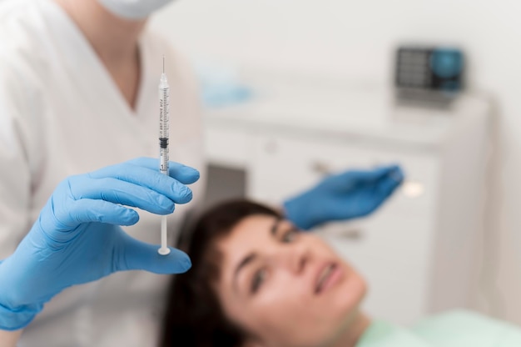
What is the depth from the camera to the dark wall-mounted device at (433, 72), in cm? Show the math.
Edge pixels: (395, 75), (462, 75)
Real size across the line of sight ≈ 18.0 cm
Size in pixels = 462 - 395 = 67 px
Focal length ≈ 670 px
Distance = focal length * real size / size in pixels = 670 * 18.0 / 67 = 180.0 cm
